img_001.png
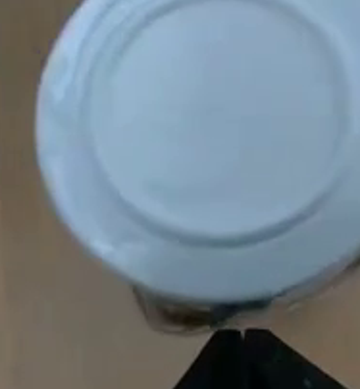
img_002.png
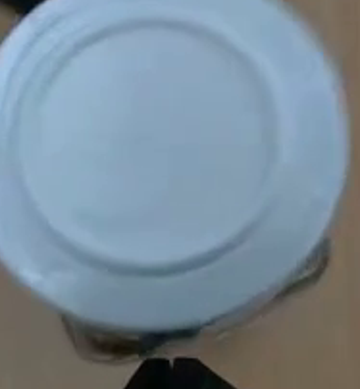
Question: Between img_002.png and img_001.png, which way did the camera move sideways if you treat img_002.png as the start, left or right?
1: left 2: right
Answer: 1

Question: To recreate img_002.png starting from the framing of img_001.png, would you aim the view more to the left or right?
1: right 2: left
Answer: 1

